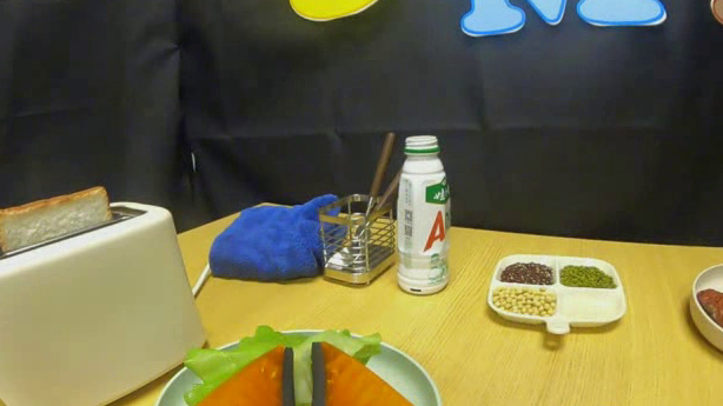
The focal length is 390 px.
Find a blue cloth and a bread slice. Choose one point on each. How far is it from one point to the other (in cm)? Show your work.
Blue cloth: at (266, 248), depth ≈ 51.7 cm
Bread slice: at (37, 221), depth ≈ 27.2 cm
Gap across the image ≈ 18.5 cm
Depth gap = 51.7 - 27.2 = 24.5 cm
Distance = √(gap across the image² + depth gap²) = √(18.5² + 24.5²) = 30.7 cm
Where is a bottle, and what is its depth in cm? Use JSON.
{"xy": [423, 207], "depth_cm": 41.3}
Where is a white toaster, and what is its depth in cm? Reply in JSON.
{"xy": [67, 310], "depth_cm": 23.4}
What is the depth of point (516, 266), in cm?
44.5
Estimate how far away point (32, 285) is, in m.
0.212
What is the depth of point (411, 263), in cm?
44.0
